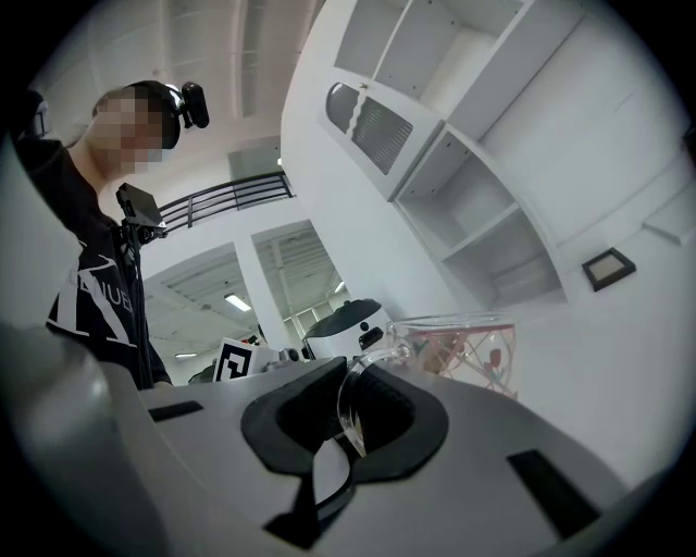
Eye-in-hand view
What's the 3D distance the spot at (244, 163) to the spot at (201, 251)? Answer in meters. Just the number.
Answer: 2.614
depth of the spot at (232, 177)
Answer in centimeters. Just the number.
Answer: 250.7
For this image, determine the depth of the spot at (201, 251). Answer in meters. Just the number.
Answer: 1.499
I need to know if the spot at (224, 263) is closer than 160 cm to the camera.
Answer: no
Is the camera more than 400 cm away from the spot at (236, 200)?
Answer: no
